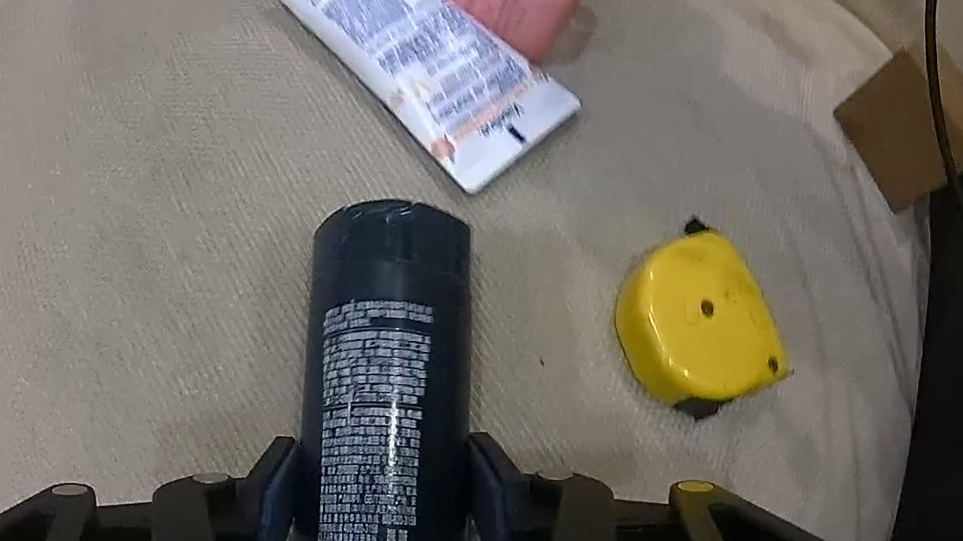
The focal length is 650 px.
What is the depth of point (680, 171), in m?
0.190
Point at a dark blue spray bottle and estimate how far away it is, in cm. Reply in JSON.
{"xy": [386, 377], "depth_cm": 12.8}
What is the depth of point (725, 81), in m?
0.212
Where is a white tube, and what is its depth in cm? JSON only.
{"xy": [429, 58], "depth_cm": 18.0}
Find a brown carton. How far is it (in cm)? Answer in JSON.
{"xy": [904, 135], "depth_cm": 19.7}
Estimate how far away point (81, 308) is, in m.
0.159
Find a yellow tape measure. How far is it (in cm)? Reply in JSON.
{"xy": [697, 338], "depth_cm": 15.1}
